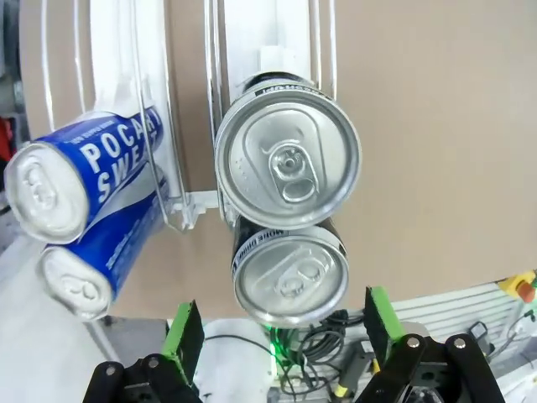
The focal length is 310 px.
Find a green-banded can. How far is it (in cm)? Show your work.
Location: (288, 153)
Edge pixels: (241, 215), (329, 98)
Apparent span = sqrt((329 - 241)**2 + (215 - 98)**2) = 146 px
Physical span ~ 5.5 cm
Depth = focal length * physical span / apparent span = 310 * 5.5 / 146 = 11.7 cm
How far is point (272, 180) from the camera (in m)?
0.113
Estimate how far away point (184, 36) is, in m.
0.209
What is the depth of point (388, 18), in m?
0.208
